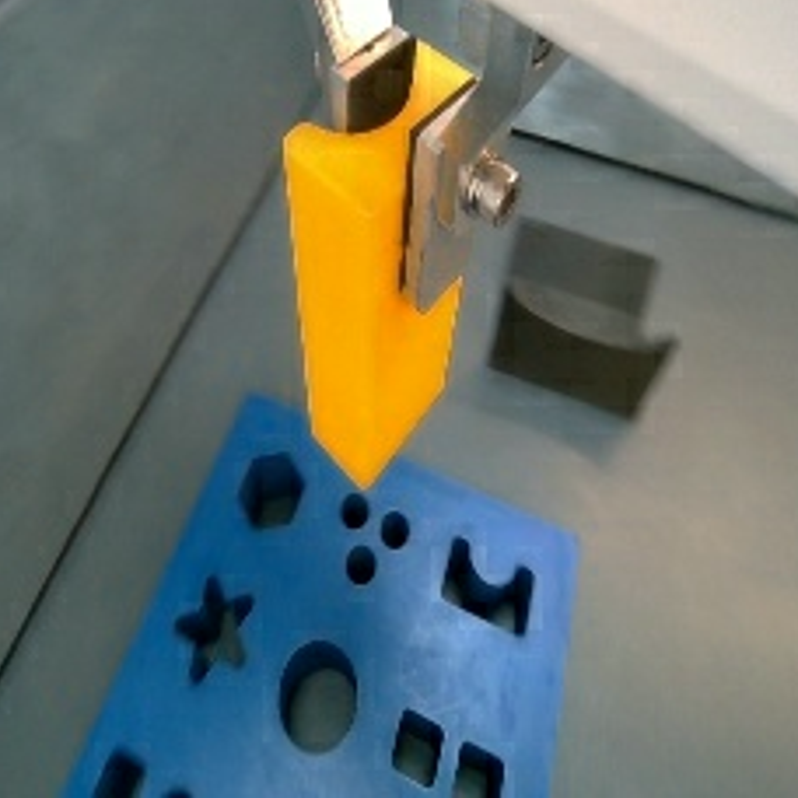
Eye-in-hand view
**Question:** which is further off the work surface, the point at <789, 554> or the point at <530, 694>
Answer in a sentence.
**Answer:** It's the point at <530, 694>.

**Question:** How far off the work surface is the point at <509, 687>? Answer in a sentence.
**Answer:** Its height is 1.9 inches.

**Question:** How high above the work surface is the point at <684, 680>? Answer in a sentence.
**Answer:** Its height is 0.0 inches.

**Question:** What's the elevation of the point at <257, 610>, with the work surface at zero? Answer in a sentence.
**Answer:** It's 1.9 inches up.

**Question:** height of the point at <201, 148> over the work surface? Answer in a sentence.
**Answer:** Its height is 2.7 inches.

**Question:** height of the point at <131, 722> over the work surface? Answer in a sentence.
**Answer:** It's 2.0 inches up.

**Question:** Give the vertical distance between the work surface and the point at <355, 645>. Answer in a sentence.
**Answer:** It's 1.9 inches up.

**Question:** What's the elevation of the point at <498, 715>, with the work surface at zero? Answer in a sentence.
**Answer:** It's 1.9 inches up.

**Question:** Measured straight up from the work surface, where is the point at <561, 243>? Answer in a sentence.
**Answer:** Its height is 1.2 inches.

